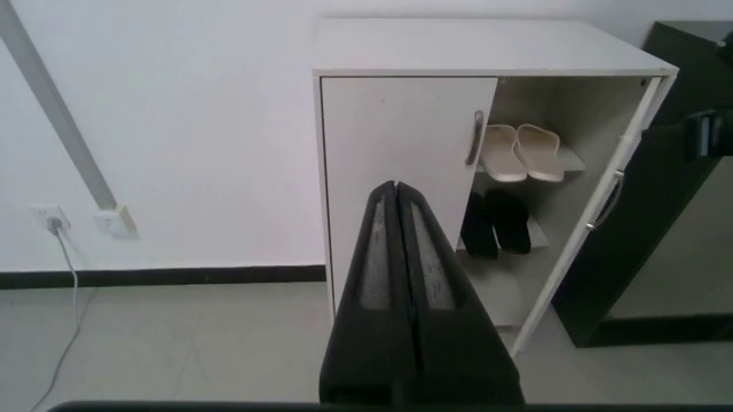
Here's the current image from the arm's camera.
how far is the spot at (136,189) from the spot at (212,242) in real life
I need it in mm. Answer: distance from the spot at (212,242) to the spot at (136,189) is roughly 238 millimeters
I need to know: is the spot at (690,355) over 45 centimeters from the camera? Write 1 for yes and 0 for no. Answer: 1
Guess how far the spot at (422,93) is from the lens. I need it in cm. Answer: The distance between the lens and the spot at (422,93) is 53.3 centimeters.
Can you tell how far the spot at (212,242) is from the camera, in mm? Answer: Relative to the camera, the spot at (212,242) sits at a depth of 1077 millimeters.
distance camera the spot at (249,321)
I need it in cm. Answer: In this image, the depth of the spot at (249,321) is roughly 109.2 centimeters.
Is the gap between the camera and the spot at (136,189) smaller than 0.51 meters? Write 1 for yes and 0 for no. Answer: 0
